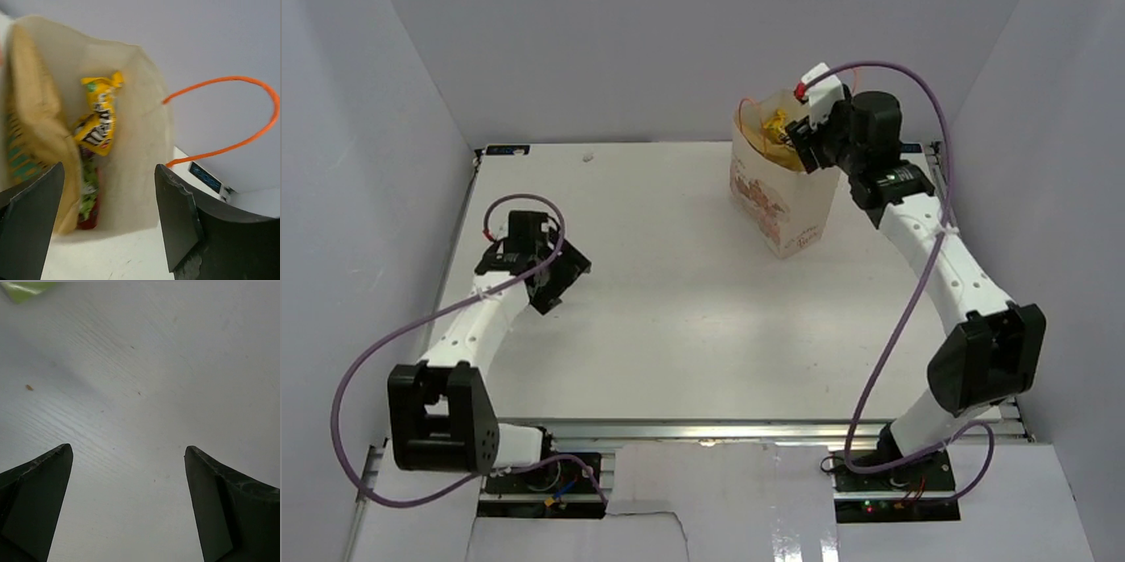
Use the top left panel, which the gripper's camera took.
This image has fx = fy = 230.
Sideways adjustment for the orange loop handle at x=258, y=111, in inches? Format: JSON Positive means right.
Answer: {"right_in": 10.1}
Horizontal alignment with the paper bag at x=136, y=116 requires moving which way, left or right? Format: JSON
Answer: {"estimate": "right"}
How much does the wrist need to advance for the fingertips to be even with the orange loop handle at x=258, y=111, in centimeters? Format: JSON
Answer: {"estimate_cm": 22.4}
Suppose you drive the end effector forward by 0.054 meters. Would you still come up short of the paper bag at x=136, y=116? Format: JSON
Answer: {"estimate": true}
